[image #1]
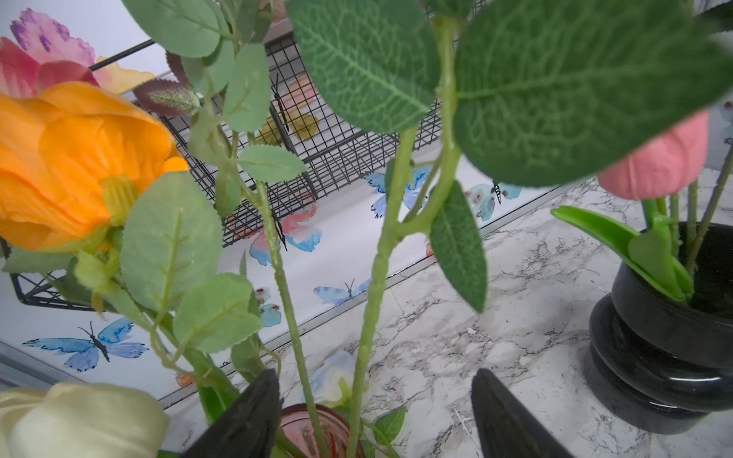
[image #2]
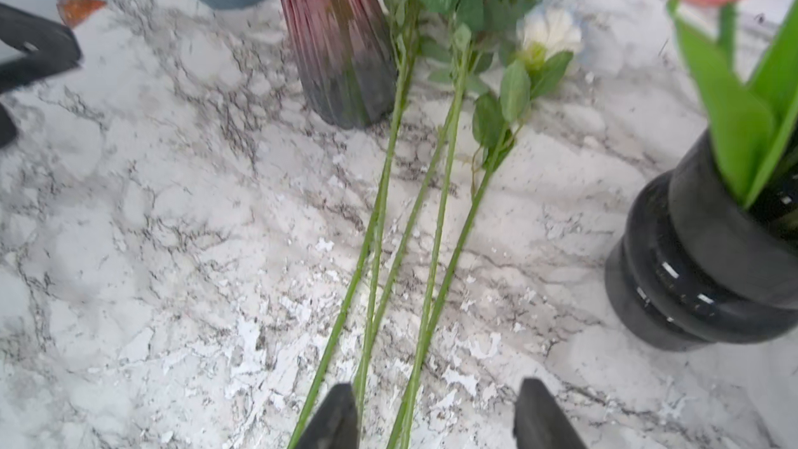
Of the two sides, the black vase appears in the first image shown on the right.
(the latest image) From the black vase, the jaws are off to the left as seen in the photo.
